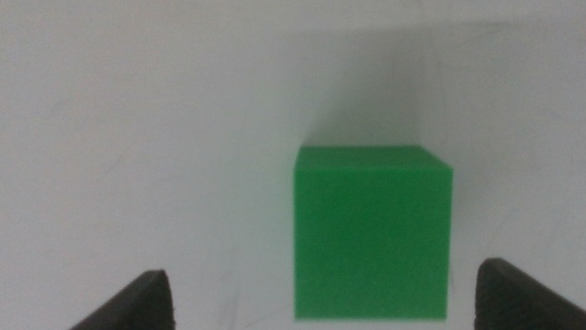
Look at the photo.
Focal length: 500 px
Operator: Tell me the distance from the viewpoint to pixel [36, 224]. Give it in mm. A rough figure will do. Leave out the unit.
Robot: 207
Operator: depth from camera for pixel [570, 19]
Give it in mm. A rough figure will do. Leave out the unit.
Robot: 188
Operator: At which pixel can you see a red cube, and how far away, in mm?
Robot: not in this picture
